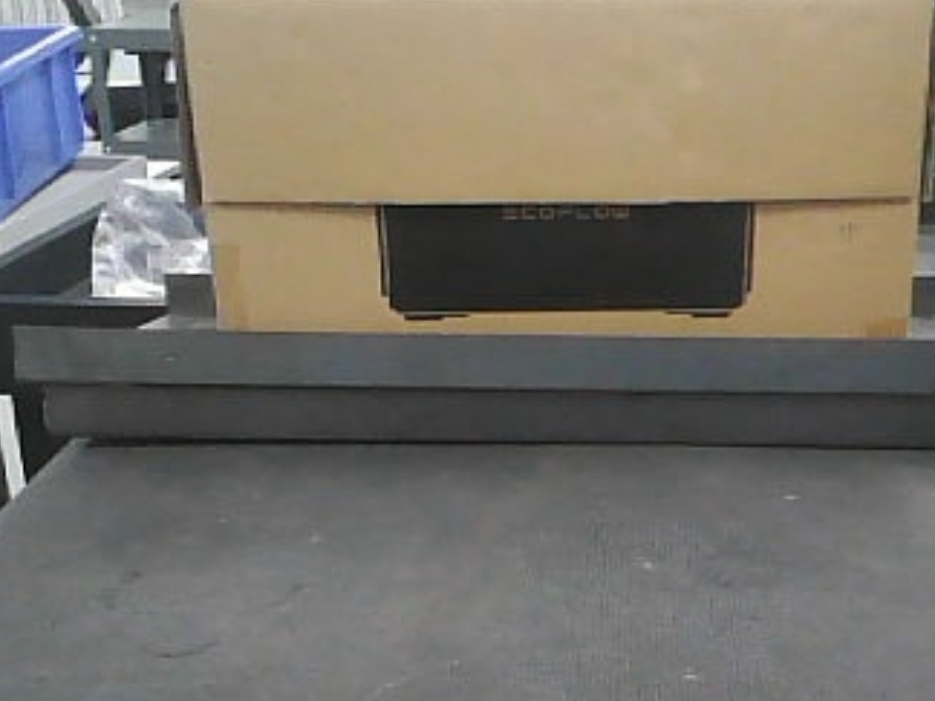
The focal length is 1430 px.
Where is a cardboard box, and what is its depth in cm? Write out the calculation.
Position in the image: (492, 145)
Opposite edges: (197, 147), (924, 147)
Apparent size = 924 − 197 = 727 px
True size ≈ 44.2 cm
Distance from the camera = focal length × true size / apparent size = 1430 × 44.2 / 727 = 86.9 cm
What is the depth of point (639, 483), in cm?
86.4
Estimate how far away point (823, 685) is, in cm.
66.2
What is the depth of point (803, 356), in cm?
88.4
